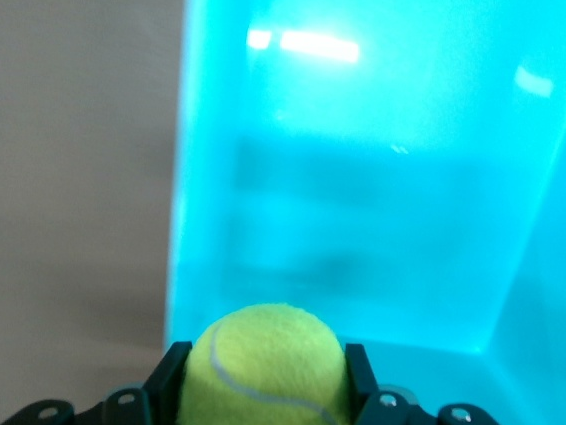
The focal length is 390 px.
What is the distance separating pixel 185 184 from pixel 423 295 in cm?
20.7

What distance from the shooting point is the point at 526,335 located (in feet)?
0.862

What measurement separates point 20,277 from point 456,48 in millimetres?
350

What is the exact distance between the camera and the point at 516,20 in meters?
0.237

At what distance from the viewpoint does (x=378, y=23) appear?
9.45 inches

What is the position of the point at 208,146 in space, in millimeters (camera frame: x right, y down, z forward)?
(-39, -34, 205)

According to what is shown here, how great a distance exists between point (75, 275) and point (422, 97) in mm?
281

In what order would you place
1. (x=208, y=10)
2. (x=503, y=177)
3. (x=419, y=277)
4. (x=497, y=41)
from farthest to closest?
(x=419, y=277) → (x=503, y=177) → (x=497, y=41) → (x=208, y=10)

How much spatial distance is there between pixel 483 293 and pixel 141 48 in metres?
0.299

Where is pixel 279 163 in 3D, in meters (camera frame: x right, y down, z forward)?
(-0.002, -0.033, 0.266)

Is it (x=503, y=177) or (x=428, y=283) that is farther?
(x=428, y=283)

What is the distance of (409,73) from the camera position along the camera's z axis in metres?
0.248

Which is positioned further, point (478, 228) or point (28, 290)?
point (28, 290)

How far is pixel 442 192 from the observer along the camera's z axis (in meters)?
0.269

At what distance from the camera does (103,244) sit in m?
0.288

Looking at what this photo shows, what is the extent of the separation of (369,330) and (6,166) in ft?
0.953

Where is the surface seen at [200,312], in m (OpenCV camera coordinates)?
(-0.055, 0.067, 0.260)

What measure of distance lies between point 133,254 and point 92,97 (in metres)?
0.112

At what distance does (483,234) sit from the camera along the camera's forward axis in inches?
10.92

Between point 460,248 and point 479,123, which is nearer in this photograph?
point 479,123

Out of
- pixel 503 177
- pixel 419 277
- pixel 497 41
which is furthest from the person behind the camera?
pixel 419 277

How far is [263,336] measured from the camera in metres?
0.129

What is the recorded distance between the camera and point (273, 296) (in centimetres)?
29.6
